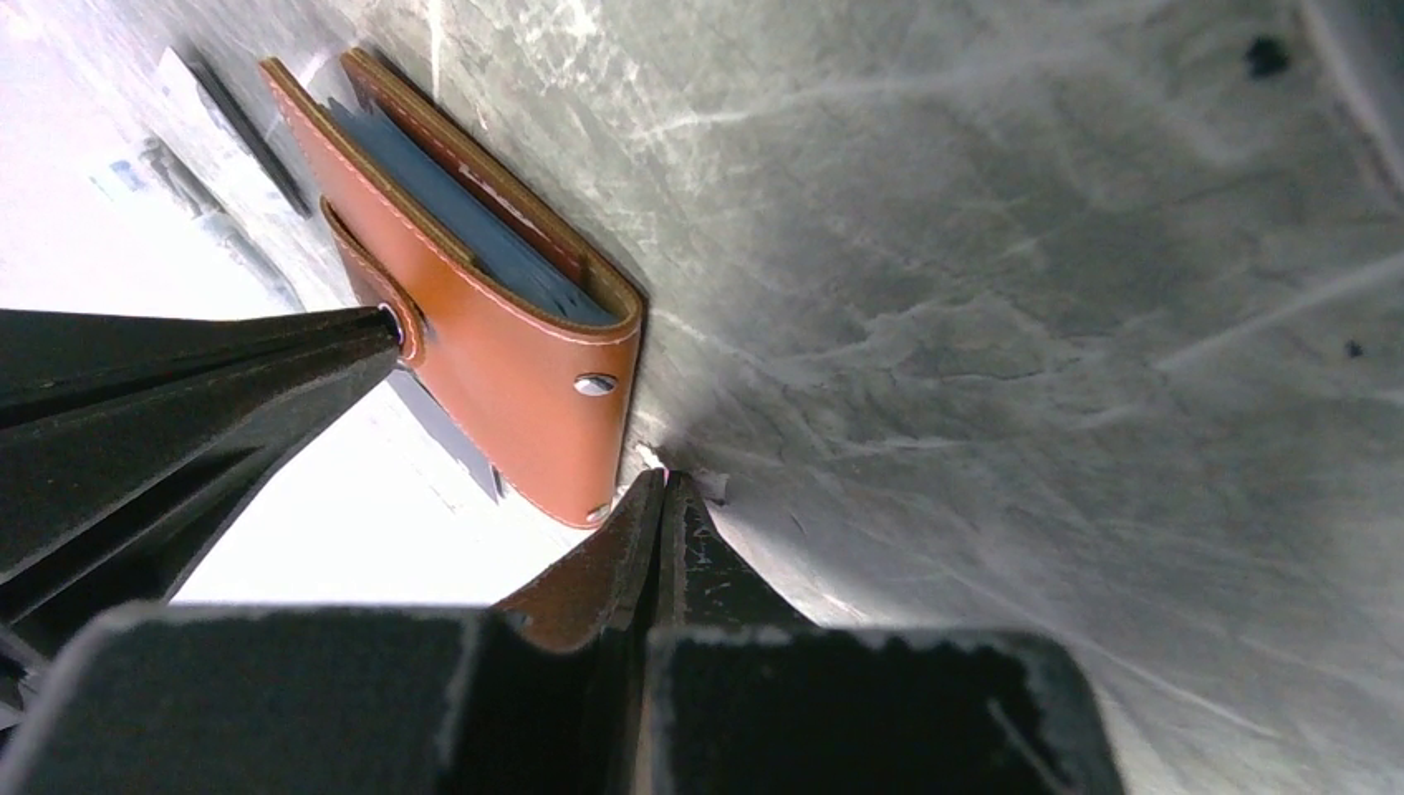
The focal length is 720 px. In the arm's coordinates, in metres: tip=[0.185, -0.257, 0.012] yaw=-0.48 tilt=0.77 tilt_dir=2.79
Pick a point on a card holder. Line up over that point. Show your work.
Card holder: at (524, 371)
Going straight down, the gripper lands at: (679, 477)
Gap right in the image ≈ -0.021 m
Gap up in the image ≈ 0.032 m
Image right, in the arm's axes = (cos(yaw), sin(yaw)) = (cos(-0.48), sin(-0.48)) = (0.887, -0.462)
Image up, in the arm's axes = (-sin(yaw), cos(yaw)) = (0.462, 0.887)
Move = gap right × image right + gap up × image up = -0.021 × (0.887, -0.462) + 0.032 × (0.462, 0.887) = (-0.004, 0.038) m
Goal = tip + move = (0.185, -0.257) + (-0.004, 0.038) = (0.181, -0.219) m
Length of the move = √((-0.004)² + 0.038²) = 0.038 m
Already lined up (within 0.02 m)? 0.038 ≥ 0.02, so no
